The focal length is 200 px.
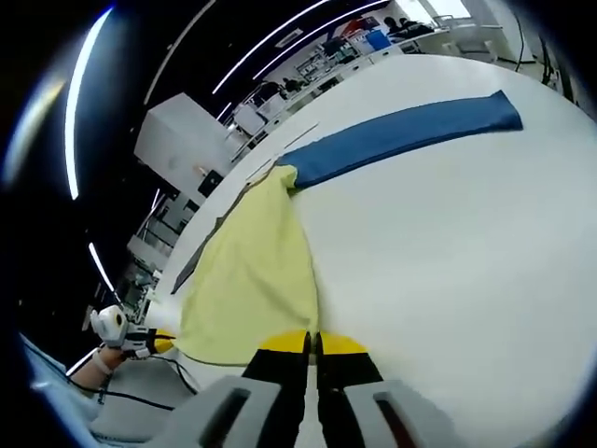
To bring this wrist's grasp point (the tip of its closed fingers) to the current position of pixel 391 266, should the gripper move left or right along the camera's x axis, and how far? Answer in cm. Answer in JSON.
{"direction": "right", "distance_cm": 3.8}

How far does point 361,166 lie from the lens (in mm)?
195

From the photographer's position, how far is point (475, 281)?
2.72 inches

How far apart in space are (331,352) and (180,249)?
3.845 feet

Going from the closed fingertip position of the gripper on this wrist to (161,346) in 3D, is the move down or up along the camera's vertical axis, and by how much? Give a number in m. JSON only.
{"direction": "down", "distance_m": 0.157}

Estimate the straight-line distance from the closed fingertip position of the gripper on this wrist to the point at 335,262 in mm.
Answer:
41

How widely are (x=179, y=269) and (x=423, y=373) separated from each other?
2.642 ft

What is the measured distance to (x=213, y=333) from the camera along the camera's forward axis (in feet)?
0.664

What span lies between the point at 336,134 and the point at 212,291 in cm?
32.3

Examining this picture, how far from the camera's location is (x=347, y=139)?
25.4 cm

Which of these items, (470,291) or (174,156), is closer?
(470,291)

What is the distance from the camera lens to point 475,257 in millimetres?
75

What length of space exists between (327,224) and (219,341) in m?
0.176

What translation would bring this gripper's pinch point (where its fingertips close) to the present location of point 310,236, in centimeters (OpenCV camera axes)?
(-1.0, -5.7, 5.6)

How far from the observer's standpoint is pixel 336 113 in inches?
15.39

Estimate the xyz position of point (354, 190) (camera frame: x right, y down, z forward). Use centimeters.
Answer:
(4.3, -4.4, 17.8)

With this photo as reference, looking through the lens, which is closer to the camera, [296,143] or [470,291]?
[470,291]

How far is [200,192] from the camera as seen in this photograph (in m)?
2.862

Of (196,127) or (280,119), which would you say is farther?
(196,127)

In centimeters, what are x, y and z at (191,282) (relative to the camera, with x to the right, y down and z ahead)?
(-27.0, 10.2, 38.7)

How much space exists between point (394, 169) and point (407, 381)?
0.160m

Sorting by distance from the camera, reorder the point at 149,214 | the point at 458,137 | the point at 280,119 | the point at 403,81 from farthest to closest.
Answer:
1. the point at 149,214
2. the point at 280,119
3. the point at 403,81
4. the point at 458,137

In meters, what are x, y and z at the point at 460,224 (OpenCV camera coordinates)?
(0.088, -0.008, 0.090)

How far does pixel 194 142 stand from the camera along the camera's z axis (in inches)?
91.47

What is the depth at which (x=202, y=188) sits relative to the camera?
258.5 centimetres

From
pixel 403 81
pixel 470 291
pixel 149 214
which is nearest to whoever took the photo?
pixel 470 291

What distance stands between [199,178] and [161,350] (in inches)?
119.77
